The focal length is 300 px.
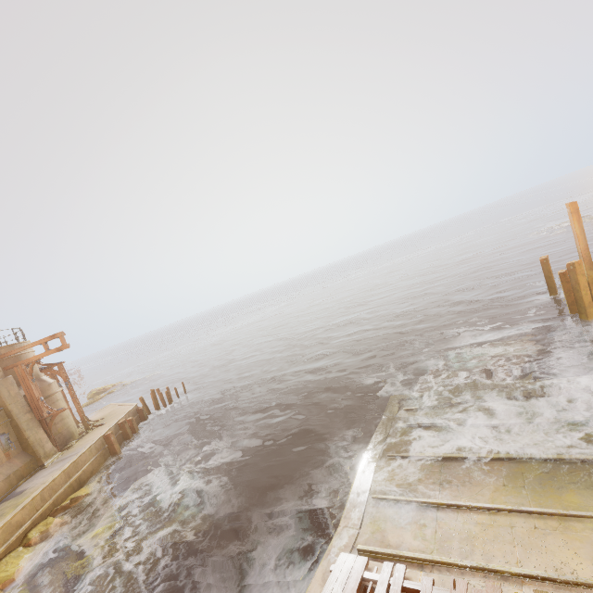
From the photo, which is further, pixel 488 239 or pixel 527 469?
pixel 488 239

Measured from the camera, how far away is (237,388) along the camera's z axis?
2539 cm

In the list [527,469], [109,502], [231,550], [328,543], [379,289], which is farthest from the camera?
[379,289]

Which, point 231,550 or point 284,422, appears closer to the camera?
point 231,550

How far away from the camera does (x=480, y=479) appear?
740 centimetres

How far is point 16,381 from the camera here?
1722 cm

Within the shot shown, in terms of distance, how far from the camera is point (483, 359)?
14.0 meters

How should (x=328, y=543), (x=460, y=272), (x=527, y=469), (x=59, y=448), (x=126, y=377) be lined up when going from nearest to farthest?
(x=527, y=469), (x=328, y=543), (x=59, y=448), (x=460, y=272), (x=126, y=377)

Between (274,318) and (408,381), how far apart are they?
5110cm

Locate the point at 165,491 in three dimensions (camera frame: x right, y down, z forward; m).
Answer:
(-6.01, 8.94, 13.59)

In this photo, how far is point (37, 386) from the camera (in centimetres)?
1733

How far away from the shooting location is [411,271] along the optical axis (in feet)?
190

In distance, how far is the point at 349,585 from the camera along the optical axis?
571 centimetres

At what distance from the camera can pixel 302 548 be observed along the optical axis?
823 cm

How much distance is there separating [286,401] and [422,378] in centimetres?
860

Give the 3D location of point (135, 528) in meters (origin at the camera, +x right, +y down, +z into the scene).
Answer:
(-6.10, 8.81, 11.25)

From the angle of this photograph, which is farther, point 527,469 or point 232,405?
point 232,405

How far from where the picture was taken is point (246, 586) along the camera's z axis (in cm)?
772

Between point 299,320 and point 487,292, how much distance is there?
29.2 metres

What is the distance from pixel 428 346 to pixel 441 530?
13.8 metres

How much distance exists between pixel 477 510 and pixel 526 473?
1625 mm

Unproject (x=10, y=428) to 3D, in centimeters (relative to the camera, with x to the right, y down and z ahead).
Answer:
(-1516, 700, 1573)

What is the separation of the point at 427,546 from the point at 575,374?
9.55m
